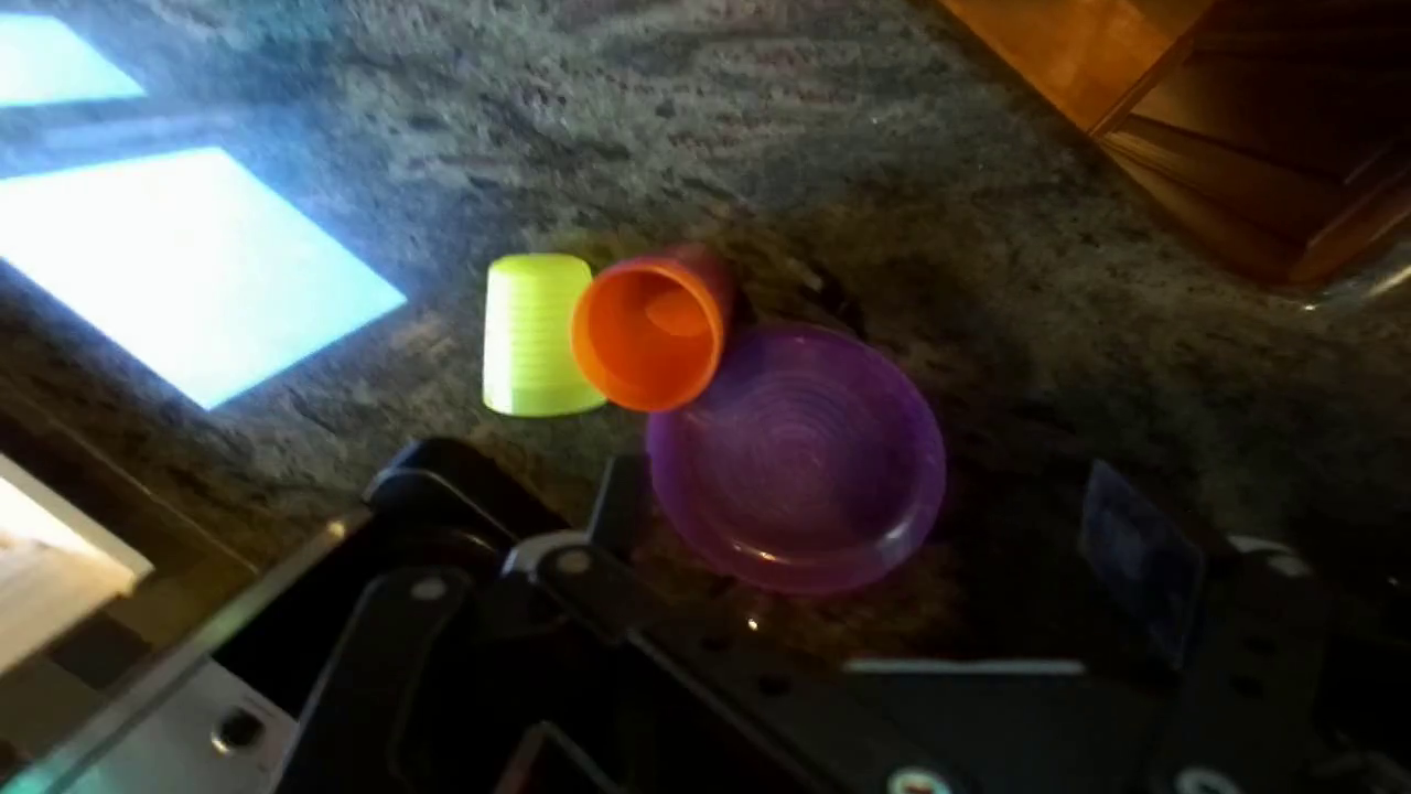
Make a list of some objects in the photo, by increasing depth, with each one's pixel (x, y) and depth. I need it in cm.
- yellow cup: [530, 368], 47.3 cm
- orange cup: [649, 332], 47.7 cm
- purple plate: [809, 462], 51.5 cm

